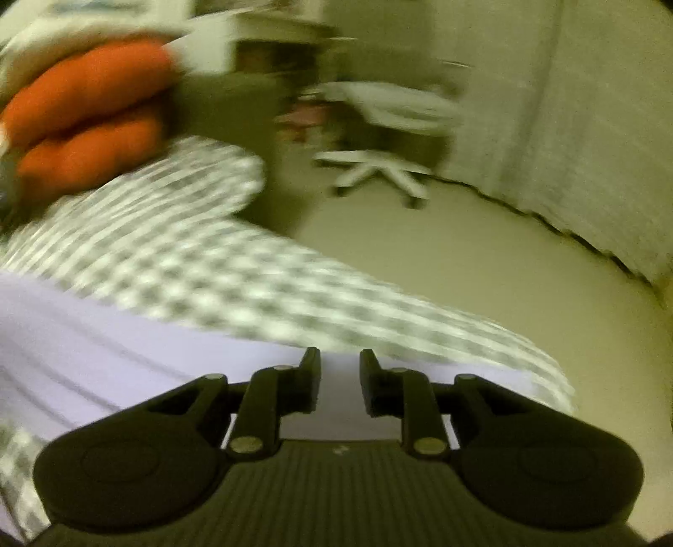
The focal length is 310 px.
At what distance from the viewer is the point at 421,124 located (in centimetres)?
102.7

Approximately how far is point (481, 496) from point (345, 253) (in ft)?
3.151

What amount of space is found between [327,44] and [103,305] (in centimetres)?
131.4

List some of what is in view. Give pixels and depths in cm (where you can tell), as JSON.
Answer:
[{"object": "garment", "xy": [84, 337], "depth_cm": 18.1}, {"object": "checked sheet", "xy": [189, 261], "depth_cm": 27.3}, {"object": "white swivel chair", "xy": [379, 168]}]

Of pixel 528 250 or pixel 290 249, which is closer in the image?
pixel 290 249

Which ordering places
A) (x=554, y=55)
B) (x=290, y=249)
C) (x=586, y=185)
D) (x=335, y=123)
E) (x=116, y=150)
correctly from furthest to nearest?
1. (x=335, y=123)
2. (x=586, y=185)
3. (x=554, y=55)
4. (x=116, y=150)
5. (x=290, y=249)

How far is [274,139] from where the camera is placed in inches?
23.93

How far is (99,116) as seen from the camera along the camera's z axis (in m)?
0.347

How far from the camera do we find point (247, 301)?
24.5cm

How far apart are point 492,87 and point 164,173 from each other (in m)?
1.480

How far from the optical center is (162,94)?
46.1 centimetres

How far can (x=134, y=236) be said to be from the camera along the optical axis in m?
0.285

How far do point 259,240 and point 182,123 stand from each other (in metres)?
0.382

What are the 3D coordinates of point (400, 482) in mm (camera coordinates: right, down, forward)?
(11, 34, 44)

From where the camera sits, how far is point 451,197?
1.441 m

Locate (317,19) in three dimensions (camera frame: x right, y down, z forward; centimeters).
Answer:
(-11.6, -145.4, 129.9)

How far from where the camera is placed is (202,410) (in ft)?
0.232

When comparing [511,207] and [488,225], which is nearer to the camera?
[488,225]
